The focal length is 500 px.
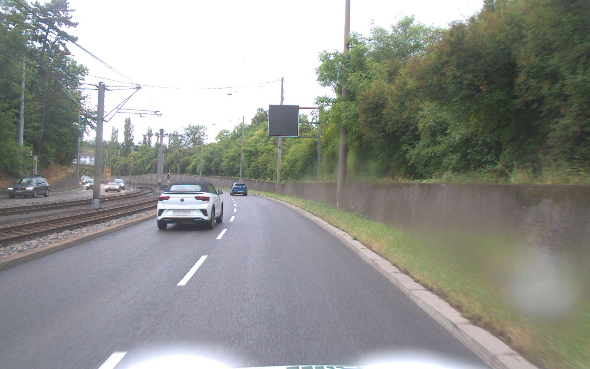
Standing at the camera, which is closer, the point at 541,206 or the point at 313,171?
the point at 541,206

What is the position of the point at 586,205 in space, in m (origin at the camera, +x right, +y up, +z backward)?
(3.26, -0.26, -5.64)

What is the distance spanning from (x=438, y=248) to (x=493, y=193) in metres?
1.76

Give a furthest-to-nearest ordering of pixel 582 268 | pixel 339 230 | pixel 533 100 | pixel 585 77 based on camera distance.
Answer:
pixel 339 230
pixel 533 100
pixel 585 77
pixel 582 268

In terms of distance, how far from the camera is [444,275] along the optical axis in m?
6.89

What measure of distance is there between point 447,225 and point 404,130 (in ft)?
21.0

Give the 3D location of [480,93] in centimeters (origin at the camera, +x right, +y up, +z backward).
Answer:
(357, 167, -982)

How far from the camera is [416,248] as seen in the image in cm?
900

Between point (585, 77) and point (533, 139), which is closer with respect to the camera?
point (585, 77)

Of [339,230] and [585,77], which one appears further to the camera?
[339,230]

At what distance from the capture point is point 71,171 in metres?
70.3

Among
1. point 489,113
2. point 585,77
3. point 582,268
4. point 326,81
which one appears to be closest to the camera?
point 582,268

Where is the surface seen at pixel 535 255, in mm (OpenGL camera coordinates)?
(3133, -932, -6611)

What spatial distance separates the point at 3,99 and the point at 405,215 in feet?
155

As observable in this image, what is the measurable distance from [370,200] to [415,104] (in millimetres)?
3510

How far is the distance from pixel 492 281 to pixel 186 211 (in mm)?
10229

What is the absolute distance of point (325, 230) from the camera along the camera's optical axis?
51.8 ft

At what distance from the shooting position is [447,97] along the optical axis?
10.5 meters

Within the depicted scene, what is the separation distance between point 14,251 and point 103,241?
9.44 ft

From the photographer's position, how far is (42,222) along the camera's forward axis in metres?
18.8

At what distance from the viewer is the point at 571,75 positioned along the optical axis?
790 centimetres

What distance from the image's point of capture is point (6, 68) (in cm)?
4182

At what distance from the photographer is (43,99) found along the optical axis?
59749mm
